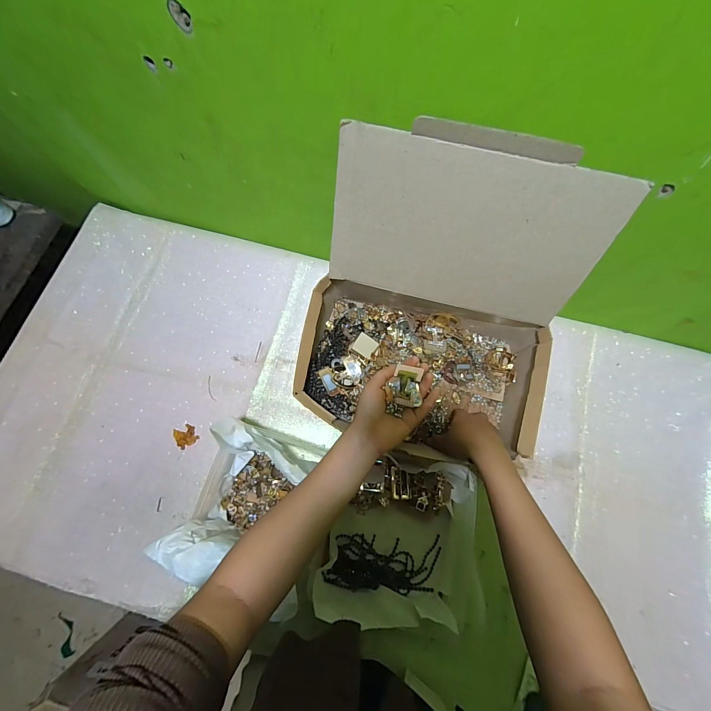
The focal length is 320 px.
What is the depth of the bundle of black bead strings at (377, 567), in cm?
45.7
